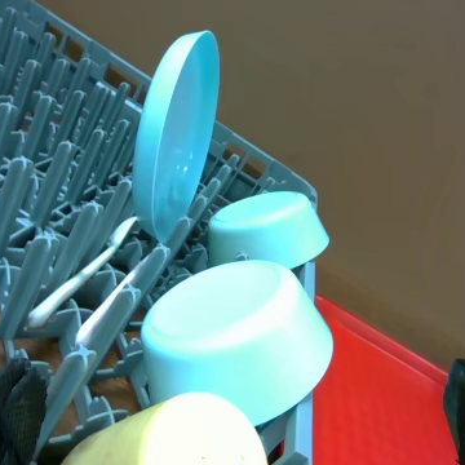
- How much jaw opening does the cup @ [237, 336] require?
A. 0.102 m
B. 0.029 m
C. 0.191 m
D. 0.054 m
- A.
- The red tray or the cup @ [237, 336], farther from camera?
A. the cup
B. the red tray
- B.
